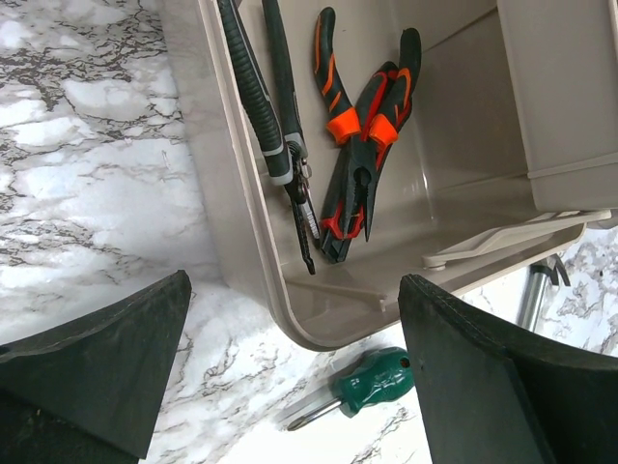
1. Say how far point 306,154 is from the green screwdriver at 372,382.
roughly 6 inches
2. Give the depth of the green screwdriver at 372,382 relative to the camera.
roughly 10 inches
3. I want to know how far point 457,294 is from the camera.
roughly 7 inches
